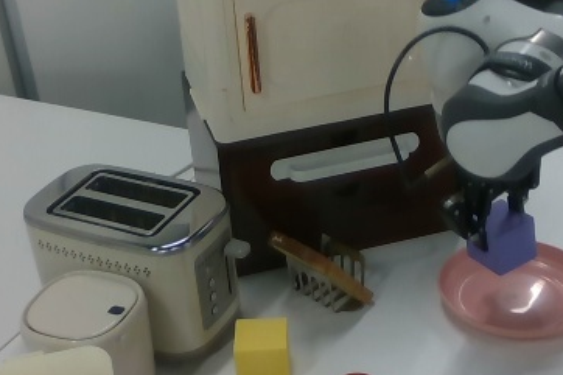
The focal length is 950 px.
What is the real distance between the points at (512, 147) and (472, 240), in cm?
31.5
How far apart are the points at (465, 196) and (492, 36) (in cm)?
22.9
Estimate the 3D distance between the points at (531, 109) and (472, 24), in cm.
13.9
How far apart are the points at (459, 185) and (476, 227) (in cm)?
6.2
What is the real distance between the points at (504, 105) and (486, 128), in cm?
2.9
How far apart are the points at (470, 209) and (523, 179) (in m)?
0.082
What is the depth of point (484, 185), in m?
1.095
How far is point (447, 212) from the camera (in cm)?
109.5
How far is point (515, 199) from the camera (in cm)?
115.2
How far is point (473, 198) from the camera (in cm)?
109.6
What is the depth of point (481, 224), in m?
1.126
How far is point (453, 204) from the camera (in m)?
1.092
